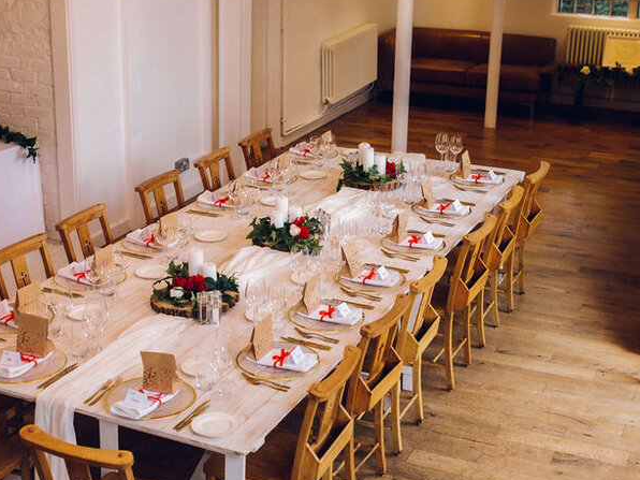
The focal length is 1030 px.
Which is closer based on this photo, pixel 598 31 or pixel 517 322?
pixel 517 322

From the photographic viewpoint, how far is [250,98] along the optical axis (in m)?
10.3

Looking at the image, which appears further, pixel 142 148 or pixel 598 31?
pixel 598 31

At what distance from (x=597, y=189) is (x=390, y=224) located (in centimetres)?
431

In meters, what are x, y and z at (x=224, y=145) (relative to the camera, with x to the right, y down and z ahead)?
(-0.88, -0.87, 9.53)

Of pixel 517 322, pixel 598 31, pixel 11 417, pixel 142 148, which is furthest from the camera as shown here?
pixel 598 31

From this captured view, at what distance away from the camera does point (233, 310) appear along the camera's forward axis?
16.7 feet

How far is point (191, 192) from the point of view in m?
9.40

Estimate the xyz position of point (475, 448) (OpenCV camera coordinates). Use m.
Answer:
(0.82, 1.11, 5.52)

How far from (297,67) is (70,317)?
6.93 m

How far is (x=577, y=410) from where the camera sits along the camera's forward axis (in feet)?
19.5

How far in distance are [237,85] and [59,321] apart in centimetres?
498

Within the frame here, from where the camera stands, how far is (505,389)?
6.15 meters

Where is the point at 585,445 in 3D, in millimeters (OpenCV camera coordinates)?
(1428, 1102, 5604)

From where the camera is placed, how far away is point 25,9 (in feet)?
24.0

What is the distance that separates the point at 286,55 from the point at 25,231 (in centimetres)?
421

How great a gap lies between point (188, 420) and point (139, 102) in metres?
4.59

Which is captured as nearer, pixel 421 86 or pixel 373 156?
pixel 373 156

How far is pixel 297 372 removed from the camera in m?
4.50

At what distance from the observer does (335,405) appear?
4381 mm

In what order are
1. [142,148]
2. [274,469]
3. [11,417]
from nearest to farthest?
[274,469], [11,417], [142,148]

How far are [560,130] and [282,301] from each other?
7.95 metres

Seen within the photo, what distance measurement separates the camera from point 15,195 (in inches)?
295
